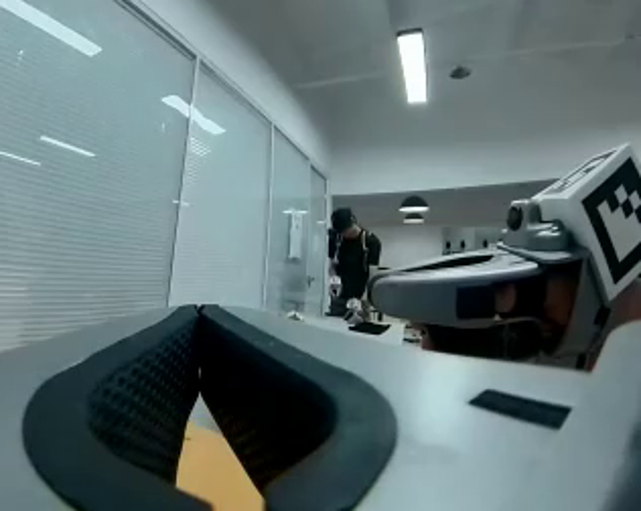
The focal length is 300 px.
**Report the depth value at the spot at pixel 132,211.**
1195 mm

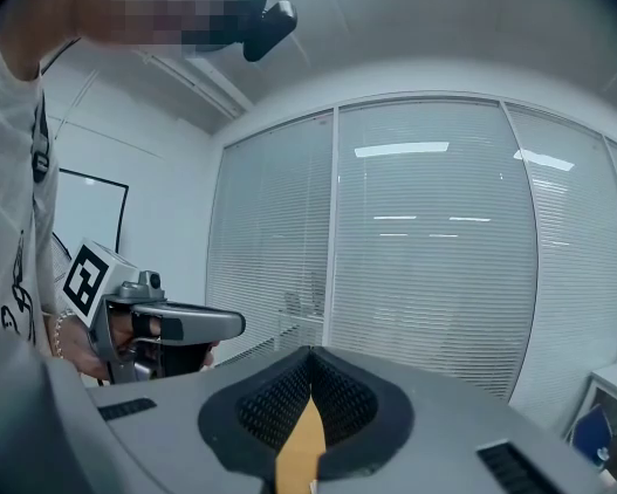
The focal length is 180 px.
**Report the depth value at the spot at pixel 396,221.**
900 mm

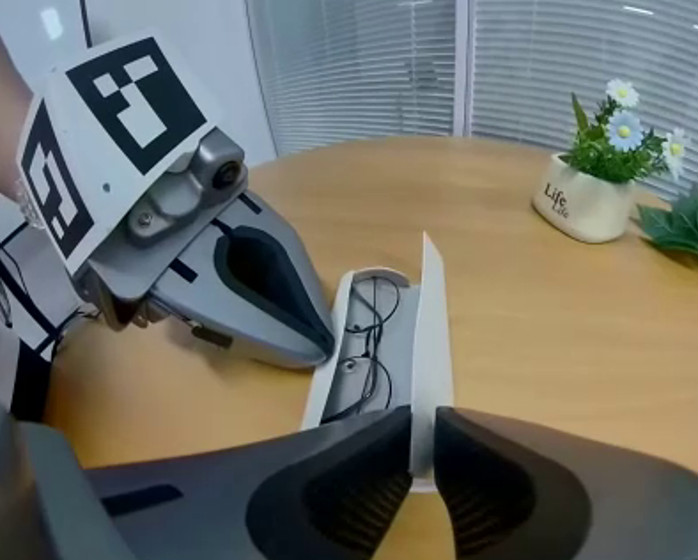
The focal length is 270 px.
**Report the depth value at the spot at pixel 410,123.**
806 mm

